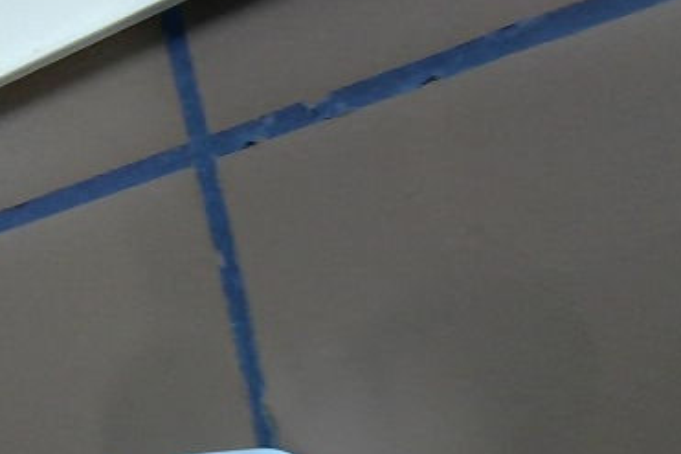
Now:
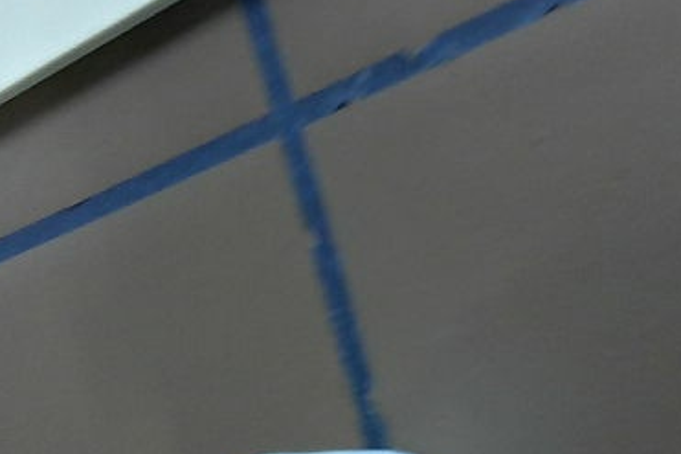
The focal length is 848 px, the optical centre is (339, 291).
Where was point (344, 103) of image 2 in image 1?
[252, 142]
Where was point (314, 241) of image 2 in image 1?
[222, 260]
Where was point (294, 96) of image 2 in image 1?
[210, 130]
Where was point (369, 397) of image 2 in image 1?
[263, 401]
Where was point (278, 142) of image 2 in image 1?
[194, 169]
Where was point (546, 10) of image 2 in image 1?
[425, 80]
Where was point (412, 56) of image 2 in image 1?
[309, 107]
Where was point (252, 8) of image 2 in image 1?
[176, 48]
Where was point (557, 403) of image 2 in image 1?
[409, 420]
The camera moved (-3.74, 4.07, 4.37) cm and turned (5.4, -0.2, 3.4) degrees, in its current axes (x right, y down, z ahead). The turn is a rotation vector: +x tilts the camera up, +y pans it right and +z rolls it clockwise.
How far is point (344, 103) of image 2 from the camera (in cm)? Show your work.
Same point in image 1: (252, 142)
Lens distortion: small
With the camera's turn undone = (252, 142) rotated by (-5.4, 0.2, -3.4) degrees = (250, 229)
Parallax in y = 229 - 103 = 126 px
Pixels from centre = 229 - 291 = -62 px
Depth = (focal length * move down - pixels from centre * move ahead) / parallax = (848 * 4.07 - (-62) * 4.37) / 126 = (3451.36 - (-270.94)) / 126 = 3722.3 / 126 = 29.5 cm
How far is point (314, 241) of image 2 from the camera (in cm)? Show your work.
Same point in image 1: (222, 260)
Lens distortion: small
With the camera's turn undone = (222, 260) rotated by (-5.4, 0.2, -3.4) degrees = (226, 347)
Parallax in y = 347 - 241 = 106 px
Pixels from centre = 347 - 291 = 56 px
Depth = (focal length * move down - pixels from centre * move ahead) / parallax = (848 * 4.07 - 56 * 4.37) / 106 = (3451.36 - 244.72) / 106 = 3206.64 / 106 = 30.3 cm
